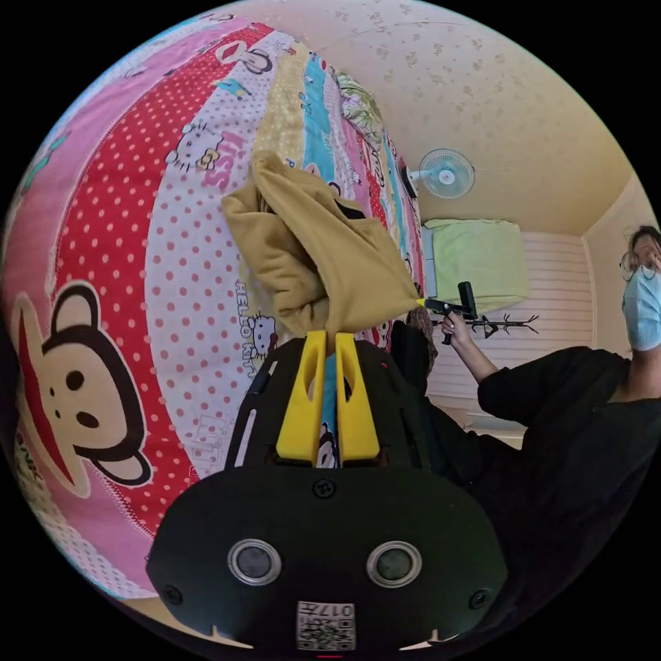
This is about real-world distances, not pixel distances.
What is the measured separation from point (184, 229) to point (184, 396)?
0.148 m

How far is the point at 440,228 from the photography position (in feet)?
4.996

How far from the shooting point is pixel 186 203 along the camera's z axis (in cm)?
12.4

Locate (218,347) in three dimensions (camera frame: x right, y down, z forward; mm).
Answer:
(-107, 10, 164)

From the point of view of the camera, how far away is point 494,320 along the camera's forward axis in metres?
1.571

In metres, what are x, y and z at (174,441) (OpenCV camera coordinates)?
(-0.140, 0.092, 0.122)

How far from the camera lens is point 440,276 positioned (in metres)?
1.597

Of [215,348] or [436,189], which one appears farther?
[436,189]

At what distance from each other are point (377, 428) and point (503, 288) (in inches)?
81.18

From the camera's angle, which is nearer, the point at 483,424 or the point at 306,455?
the point at 306,455

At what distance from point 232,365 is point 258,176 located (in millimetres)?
204

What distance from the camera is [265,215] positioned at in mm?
167

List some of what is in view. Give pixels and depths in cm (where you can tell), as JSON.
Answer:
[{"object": "wall fan", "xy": [447, 172]}, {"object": "coat rack", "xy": [506, 323], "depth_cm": 144.3}, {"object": "green cloth", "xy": [476, 263], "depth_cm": 142.0}, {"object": "cartoon-print bedspread", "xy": [104, 206]}, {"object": "mustard-yellow thermal shirt", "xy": [324, 255]}]

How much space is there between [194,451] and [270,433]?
147mm

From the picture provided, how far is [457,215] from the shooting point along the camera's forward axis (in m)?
1.399

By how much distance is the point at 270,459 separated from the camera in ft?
0.196

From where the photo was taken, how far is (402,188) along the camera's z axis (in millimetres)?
777

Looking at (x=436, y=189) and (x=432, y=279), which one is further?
(x=432, y=279)
